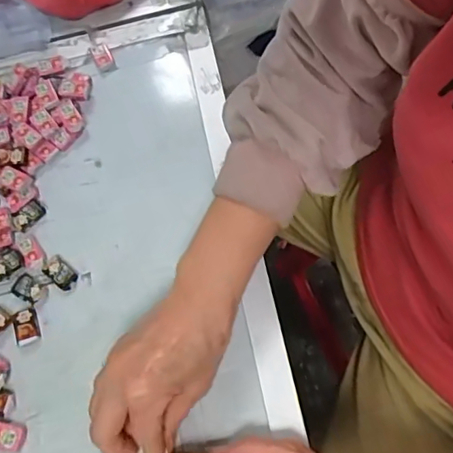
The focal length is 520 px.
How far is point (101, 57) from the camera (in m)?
0.49
